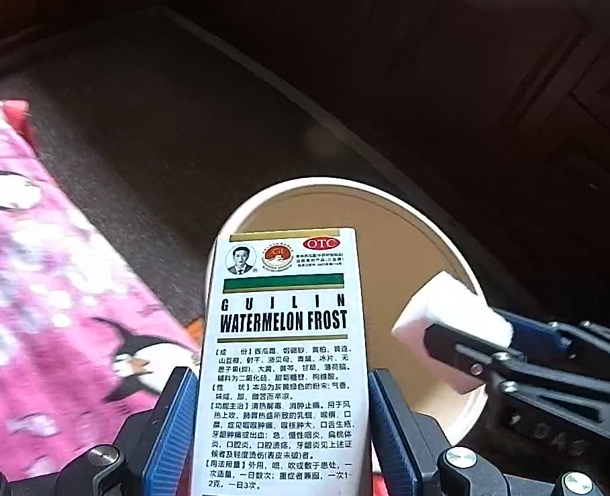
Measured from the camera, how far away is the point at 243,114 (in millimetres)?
1088

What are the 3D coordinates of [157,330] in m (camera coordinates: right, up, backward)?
(-0.069, -0.038, -0.182)

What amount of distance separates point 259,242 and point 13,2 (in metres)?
1.231

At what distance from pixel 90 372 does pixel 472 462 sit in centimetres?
15.0

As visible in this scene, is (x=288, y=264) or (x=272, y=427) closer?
(x=272, y=427)

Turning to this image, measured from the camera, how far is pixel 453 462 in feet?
0.241

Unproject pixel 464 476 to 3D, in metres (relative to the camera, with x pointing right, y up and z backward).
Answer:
(0.032, -0.045, -0.069)

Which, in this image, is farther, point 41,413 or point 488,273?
point 488,273

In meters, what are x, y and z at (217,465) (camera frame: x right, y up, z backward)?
(-0.023, -0.058, -0.098)

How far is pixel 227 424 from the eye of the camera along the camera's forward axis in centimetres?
10.5

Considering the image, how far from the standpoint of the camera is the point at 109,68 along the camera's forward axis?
1.064 metres

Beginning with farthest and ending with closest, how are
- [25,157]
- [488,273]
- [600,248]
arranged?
[488,273] > [600,248] > [25,157]

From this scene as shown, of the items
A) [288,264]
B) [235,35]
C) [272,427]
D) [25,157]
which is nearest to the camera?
[272,427]

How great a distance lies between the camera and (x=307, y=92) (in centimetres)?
110.7

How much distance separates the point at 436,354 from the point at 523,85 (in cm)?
77.1

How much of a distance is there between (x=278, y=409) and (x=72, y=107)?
1.123 meters

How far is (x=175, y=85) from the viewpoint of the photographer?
1089 mm

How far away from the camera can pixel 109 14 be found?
43.47 inches

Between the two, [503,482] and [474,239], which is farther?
[474,239]

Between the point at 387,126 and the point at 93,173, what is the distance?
28.26 inches

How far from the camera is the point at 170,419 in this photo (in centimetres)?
9.0

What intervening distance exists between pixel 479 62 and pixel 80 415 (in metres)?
0.903

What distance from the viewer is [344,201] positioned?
0.399 metres
